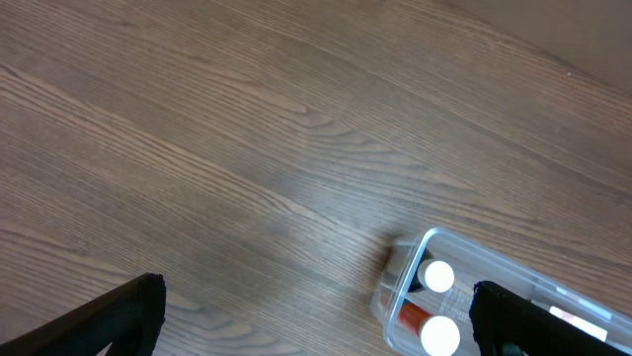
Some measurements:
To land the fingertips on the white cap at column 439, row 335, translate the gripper 0.107 m right, 0.171 m down and 0.118 m forward.
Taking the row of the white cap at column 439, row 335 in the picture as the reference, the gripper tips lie above it.
